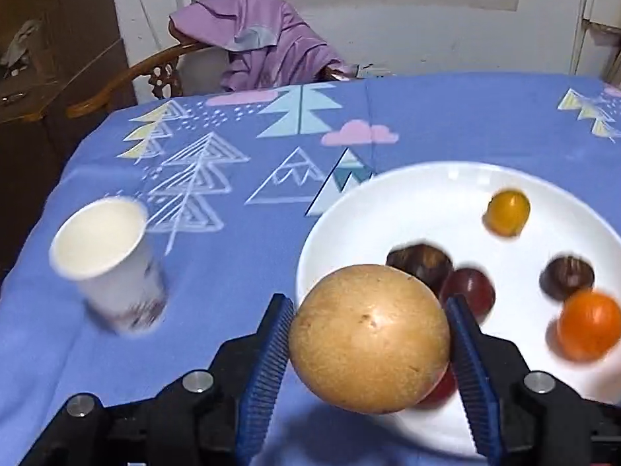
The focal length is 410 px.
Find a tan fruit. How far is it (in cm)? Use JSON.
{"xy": [371, 334], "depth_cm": 9.8}
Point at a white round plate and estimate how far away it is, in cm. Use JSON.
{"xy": [437, 203], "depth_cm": 35.2}
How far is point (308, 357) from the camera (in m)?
0.101
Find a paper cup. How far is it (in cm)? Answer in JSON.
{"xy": [100, 248], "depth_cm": 23.7}
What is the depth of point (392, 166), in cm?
42.1
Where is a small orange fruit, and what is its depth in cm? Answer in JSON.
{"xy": [591, 322], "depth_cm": 21.7}
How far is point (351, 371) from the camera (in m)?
0.096
